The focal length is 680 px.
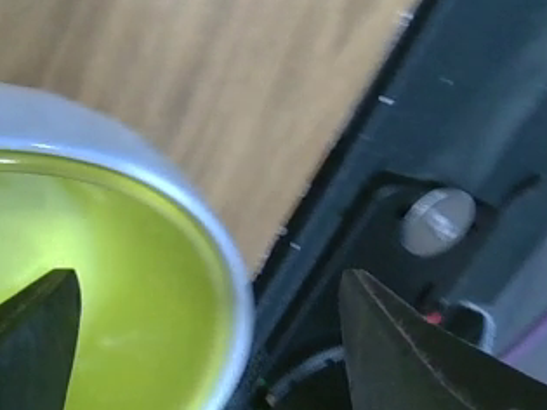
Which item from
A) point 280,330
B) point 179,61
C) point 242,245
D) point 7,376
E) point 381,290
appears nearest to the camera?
point 7,376

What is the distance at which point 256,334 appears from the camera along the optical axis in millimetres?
267

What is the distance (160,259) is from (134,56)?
0.177ft

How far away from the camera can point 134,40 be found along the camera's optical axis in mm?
170

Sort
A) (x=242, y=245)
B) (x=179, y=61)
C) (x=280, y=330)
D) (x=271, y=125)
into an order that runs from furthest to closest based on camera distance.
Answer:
(x=280, y=330) > (x=242, y=245) > (x=271, y=125) > (x=179, y=61)

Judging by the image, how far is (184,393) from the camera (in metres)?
0.165

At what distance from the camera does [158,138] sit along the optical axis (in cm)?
19.0

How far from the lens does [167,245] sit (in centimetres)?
14.8

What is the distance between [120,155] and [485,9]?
14.7 cm

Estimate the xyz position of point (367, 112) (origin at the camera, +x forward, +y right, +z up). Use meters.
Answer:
(0.223, 0.030, 0.030)

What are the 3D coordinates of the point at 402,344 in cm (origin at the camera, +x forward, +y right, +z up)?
(10.0, 1.9, -2.0)

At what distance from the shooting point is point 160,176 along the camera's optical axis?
119mm

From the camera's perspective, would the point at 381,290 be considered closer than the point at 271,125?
Yes

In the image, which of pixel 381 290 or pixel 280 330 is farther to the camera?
pixel 280 330

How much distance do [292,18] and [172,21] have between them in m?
0.034

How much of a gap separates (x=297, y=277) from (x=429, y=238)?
0.181 ft

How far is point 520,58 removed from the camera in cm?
23.3

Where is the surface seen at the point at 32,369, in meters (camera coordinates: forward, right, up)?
(0.112, -0.040, -0.028)

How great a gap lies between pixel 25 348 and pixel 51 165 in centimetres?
3.0

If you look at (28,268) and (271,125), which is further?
(271,125)

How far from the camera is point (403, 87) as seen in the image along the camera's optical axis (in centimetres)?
22.0

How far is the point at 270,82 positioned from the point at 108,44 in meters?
0.049

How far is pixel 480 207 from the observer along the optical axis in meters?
0.271
